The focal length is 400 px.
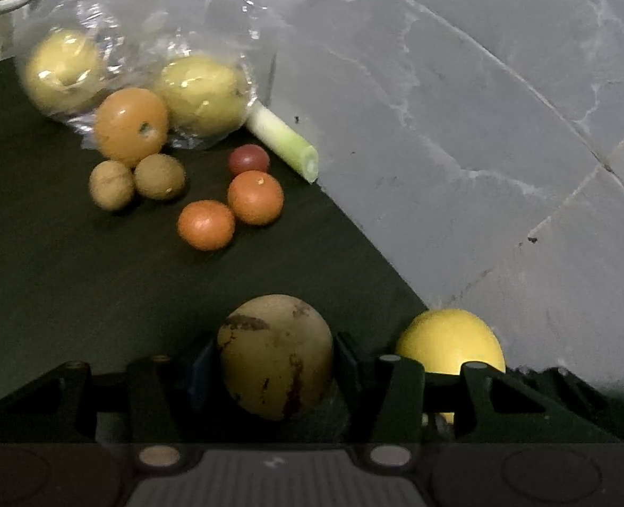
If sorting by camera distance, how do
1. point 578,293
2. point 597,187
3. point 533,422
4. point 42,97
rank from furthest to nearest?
point 42,97
point 578,293
point 597,187
point 533,422

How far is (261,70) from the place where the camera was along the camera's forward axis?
0.810 ft

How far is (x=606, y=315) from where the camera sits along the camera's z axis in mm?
163

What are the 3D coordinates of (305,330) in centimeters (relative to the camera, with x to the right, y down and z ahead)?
(-0.2, 2.7, 13.9)

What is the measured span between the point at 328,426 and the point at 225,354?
80 millimetres

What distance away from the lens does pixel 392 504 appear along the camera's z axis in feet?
0.16

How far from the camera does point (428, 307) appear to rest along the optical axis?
0.25 meters

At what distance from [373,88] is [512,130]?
0.08 metres

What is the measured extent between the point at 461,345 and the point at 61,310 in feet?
0.64

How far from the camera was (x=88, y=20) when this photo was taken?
0.18 meters

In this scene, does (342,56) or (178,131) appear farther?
(178,131)

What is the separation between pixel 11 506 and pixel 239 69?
0.811 ft

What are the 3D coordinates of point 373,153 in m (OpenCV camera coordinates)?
(0.038, -0.060, 0.233)

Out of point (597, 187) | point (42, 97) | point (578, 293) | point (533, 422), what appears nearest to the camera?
point (533, 422)

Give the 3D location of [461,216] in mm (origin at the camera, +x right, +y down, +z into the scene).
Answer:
(84, -20, 208)

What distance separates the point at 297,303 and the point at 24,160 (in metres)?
0.20

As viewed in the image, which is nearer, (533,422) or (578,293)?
(533,422)

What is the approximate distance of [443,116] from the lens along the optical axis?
0.621 ft

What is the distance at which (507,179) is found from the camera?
179mm

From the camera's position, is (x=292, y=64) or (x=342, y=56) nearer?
(x=342, y=56)

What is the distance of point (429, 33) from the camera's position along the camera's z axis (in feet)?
0.56

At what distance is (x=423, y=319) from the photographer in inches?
7.66

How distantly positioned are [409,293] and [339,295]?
52 mm
